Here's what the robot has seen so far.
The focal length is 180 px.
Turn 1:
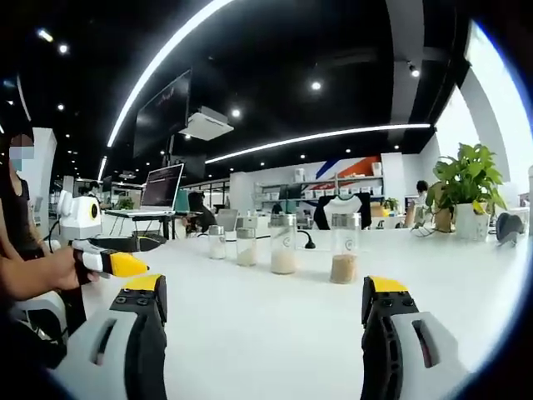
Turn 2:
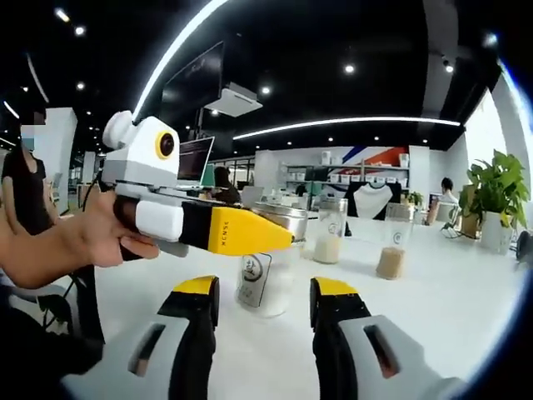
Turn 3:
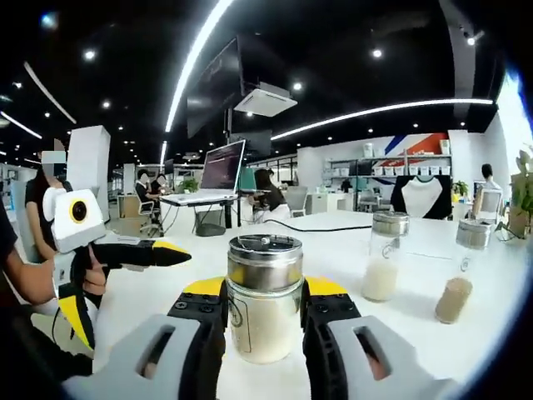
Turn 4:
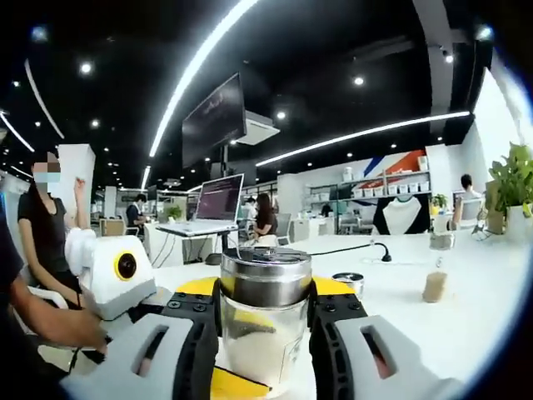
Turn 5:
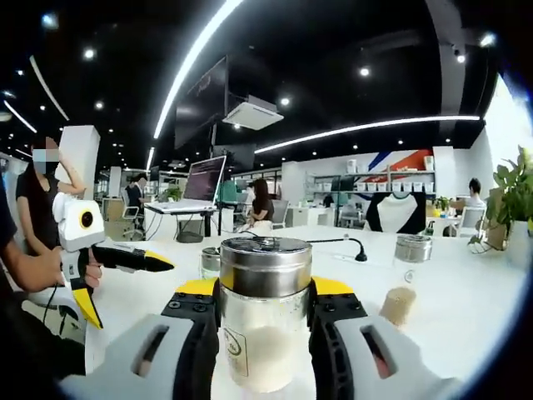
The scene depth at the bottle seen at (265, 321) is 0.08m.
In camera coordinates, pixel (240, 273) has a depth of 0.08m.
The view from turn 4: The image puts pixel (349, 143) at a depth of 4.47m.
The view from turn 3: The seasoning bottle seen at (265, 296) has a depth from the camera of 0.08m.
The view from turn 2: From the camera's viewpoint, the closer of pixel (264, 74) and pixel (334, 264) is pixel (334, 264).
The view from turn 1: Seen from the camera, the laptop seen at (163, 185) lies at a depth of 0.80m.
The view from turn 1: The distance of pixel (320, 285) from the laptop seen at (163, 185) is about 0.85m.
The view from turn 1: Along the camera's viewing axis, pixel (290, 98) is 2.91m out.
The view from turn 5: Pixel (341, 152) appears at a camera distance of 5.08m.
